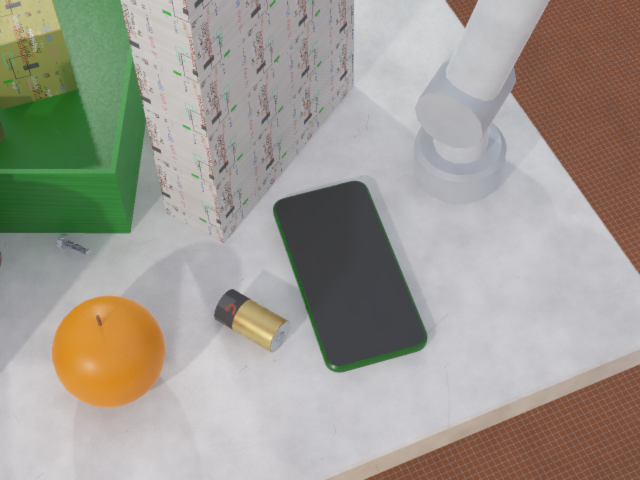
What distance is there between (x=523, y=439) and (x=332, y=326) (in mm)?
855

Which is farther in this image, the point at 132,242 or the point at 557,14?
the point at 557,14

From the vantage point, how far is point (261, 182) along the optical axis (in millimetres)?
961

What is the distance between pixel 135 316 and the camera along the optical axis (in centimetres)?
83.8

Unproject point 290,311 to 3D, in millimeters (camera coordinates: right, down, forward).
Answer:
(-22, 53, 914)

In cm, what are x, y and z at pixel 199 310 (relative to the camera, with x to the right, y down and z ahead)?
(-9.0, 5.2, 91.7)

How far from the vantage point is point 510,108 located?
1023 mm

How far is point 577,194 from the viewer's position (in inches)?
38.19

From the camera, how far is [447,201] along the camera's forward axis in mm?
963

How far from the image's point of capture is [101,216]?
942 mm

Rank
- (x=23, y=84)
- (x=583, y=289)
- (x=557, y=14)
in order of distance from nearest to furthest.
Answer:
(x=583, y=289) → (x=23, y=84) → (x=557, y=14)

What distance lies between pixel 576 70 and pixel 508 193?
1.159m

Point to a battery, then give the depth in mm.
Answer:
(252, 320), 882 mm

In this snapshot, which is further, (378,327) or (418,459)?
(418,459)

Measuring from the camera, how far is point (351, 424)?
33.85 inches

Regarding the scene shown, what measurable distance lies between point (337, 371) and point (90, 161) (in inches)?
10.98

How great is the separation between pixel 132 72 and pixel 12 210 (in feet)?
0.465

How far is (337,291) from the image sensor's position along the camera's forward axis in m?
0.914
